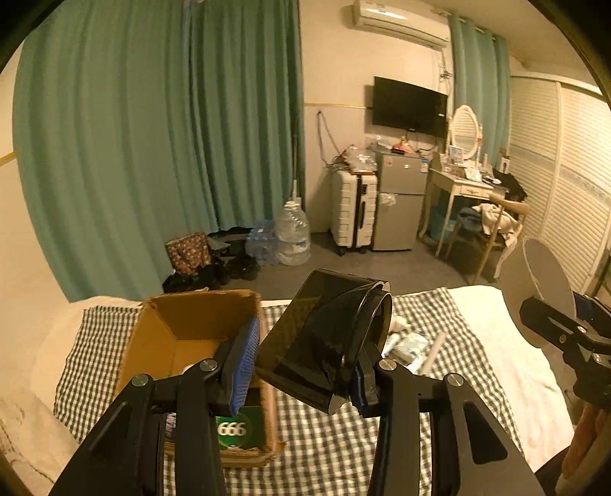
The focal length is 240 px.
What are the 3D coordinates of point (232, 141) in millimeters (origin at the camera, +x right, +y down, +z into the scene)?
(-531, -1004, 1728)

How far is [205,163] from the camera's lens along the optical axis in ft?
5.90

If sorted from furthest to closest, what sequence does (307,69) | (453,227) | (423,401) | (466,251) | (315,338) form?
(466,251), (453,227), (307,69), (315,338), (423,401)

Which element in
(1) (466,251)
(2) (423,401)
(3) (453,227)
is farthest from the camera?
(1) (466,251)

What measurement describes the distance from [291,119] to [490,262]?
2094 mm

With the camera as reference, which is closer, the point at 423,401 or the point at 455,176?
the point at 423,401

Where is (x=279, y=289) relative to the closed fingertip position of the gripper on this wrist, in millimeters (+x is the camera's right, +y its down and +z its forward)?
(-106, 145, 1393)

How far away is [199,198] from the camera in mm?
1867

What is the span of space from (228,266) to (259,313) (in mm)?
1357

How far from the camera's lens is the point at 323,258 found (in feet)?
5.93

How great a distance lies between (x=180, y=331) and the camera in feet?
1.47

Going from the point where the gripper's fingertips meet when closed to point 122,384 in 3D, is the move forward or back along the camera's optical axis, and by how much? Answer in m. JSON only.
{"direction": "forward", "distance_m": 0.114}

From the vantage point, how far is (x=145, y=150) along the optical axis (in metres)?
1.06

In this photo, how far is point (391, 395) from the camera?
60 mm

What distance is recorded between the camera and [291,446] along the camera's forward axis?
303mm

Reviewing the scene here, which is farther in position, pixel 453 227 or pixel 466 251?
pixel 466 251

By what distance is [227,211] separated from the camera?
2084mm

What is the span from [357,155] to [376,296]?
168.7cm

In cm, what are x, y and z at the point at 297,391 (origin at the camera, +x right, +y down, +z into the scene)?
(0.1, 5.5, 9.0)

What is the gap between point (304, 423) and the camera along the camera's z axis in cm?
33.7

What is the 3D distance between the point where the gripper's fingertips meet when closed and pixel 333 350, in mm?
43

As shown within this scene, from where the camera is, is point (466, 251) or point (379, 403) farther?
point (466, 251)

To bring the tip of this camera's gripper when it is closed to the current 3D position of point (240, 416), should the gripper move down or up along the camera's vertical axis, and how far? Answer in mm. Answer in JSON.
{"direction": "down", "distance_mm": 191}

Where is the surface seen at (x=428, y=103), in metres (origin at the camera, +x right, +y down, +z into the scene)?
(1.105, -1.321, 1.402)

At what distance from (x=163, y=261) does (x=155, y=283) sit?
0.758ft

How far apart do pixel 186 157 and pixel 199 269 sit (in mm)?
926

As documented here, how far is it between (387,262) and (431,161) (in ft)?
3.37
